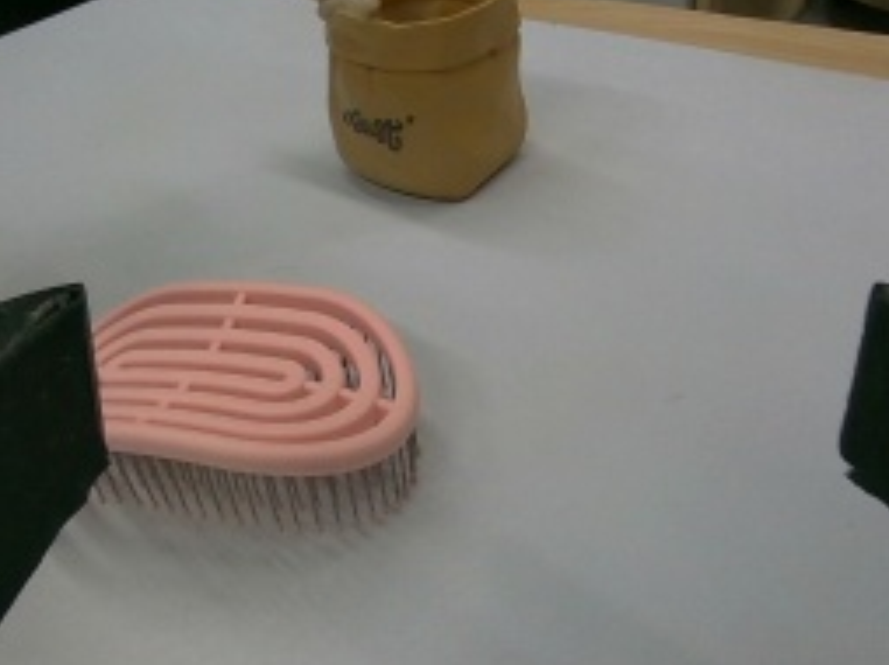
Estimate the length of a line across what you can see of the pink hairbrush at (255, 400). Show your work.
Real size ≈ 6.6 cm
Edge pixels: (255, 285), (255, 519)
Size in pixels = 519 − 285 = 234 px
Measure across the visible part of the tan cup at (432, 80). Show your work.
Real size ≈ 7.5 cm
Edge pixels: (329, 84), (514, 77)
Size in pixels = √((514 − 329)² + (84 − 77)²) = 185 px
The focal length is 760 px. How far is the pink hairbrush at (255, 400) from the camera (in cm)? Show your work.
Distance = focal length × real size / size in pixels = 760 × 6.6 / 234 = 21.4 cm
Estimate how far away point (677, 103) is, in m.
0.35
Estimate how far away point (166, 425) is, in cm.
19.3
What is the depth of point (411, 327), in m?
0.26
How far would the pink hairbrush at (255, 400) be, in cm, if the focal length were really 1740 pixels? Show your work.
Distance = focal length × real size / size in pixels = 1740 × 6.6 / 234 = 49.1 cm
